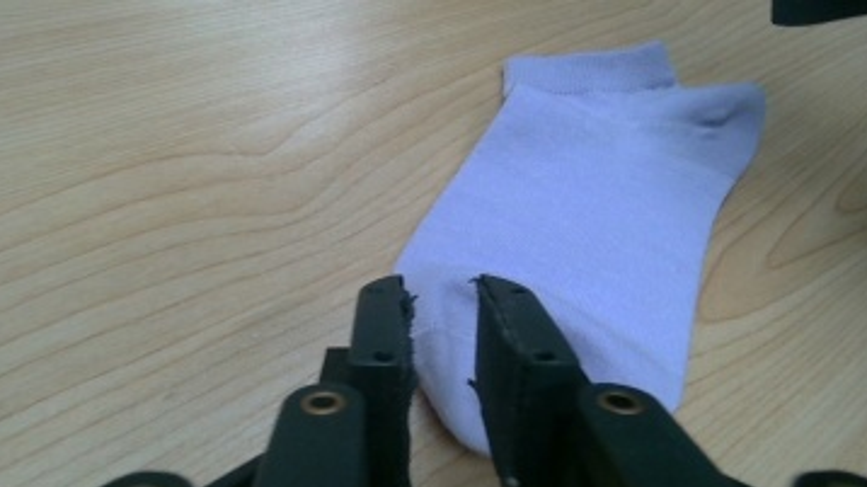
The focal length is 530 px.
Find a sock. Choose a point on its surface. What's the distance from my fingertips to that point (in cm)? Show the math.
Where the fingertips would meet: at (432, 325), depth ≈ 11.4 cm
Sock: at (577, 204), depth ≈ 16.9 cm
Forward = object depth - fingertip depth = 16.9 - 11.4 = 5.5 cm
Right of the fingertips ≈ 5.1 cm
Down from the fingertips ≈ -3.5 cm
Straight-line distance = sqrt(forward^2 + right^2 + down^2) = sqrt(5.5^2 + 5.1^2 + (-3.5)^2) = 8.3 cm
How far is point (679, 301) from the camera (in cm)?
15.3
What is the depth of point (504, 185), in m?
0.17
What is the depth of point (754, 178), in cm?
19.1
